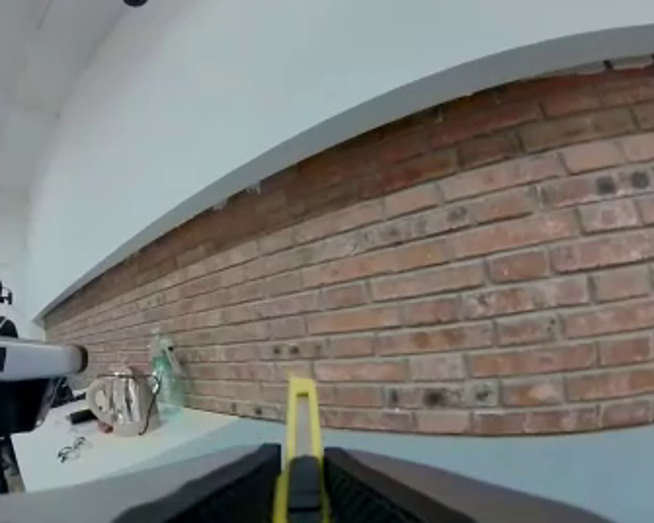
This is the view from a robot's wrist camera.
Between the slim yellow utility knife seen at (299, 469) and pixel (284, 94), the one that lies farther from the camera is pixel (284, 94).
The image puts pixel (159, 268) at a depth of 104.6 cm.
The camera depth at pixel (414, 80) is 46.4 cm.
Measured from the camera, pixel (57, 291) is 153.0 cm away.
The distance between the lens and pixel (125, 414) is 66.4 cm.
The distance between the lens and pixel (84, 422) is 68.0 cm.
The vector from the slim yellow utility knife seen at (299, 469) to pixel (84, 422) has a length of 105.0 cm.
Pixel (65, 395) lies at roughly 107.5 cm from the camera.
